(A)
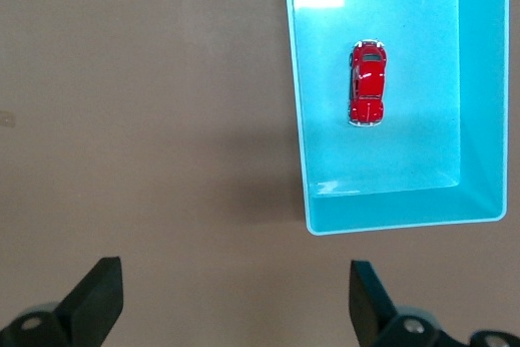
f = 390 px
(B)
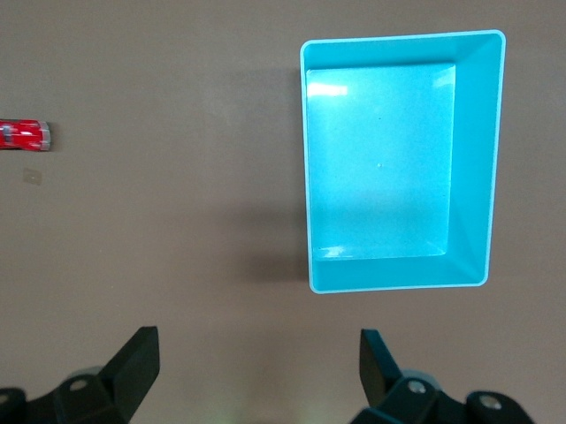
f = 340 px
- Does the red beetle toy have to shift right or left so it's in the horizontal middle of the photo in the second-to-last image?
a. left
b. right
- a
